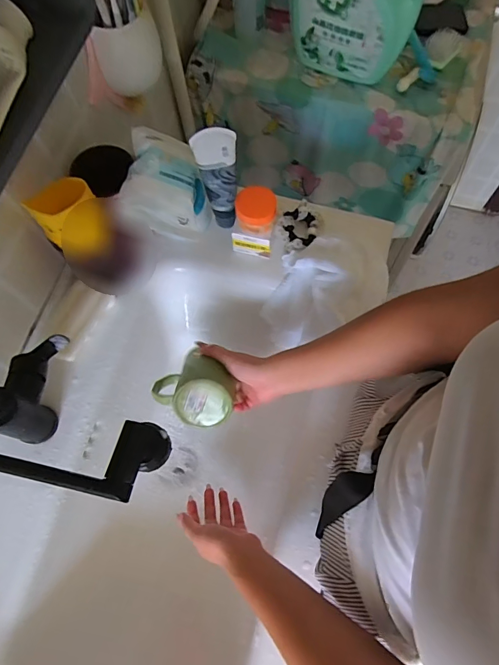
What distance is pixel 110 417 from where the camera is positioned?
610 millimetres

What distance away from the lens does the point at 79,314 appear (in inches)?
24.05

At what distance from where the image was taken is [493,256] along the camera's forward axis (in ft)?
5.091

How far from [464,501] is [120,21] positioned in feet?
2.268

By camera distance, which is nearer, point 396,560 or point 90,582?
point 396,560

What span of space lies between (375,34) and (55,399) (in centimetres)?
79.1

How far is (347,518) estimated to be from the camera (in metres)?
0.381

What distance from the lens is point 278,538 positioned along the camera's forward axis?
501 mm

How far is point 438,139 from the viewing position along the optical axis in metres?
0.790

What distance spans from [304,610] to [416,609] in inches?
8.10

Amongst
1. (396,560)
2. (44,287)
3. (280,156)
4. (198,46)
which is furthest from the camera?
(280,156)

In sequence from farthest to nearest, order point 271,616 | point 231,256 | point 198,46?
1. point 198,46
2. point 231,256
3. point 271,616

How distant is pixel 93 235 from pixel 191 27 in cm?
67.0

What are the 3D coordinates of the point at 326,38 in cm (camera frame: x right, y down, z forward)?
(14.7, -52.1, 77.8)

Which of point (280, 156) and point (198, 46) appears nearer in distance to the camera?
point (198, 46)

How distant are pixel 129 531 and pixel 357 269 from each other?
19.58 inches

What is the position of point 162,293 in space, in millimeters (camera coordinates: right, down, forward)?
(-133, -56, 678)

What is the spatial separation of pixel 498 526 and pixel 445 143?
0.807 m

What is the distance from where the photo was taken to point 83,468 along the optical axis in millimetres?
578

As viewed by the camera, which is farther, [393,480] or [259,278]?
[259,278]

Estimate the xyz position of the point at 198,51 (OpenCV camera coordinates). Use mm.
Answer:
(-89, -536, 860)

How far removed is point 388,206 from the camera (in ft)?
3.197

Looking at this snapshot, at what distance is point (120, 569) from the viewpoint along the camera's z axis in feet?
1.780
